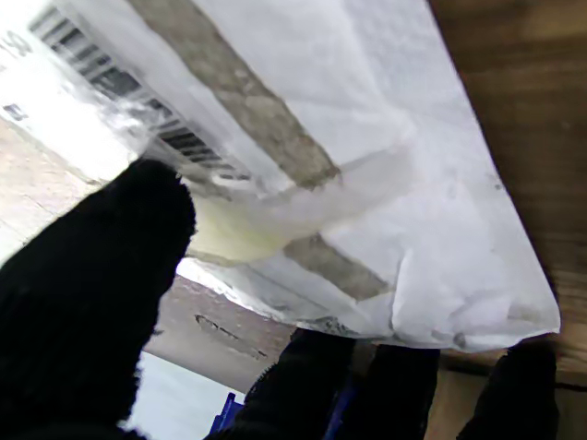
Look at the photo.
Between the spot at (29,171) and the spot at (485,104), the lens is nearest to the spot at (485,104).
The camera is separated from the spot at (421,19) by 0.070 metres.
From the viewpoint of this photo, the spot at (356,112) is 0.084 metres away.
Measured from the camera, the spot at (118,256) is 0.077 metres away.
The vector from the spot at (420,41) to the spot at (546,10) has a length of 0.018 metres.
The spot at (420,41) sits 0.073 metres from the camera.
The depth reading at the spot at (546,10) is 0.061 metres.
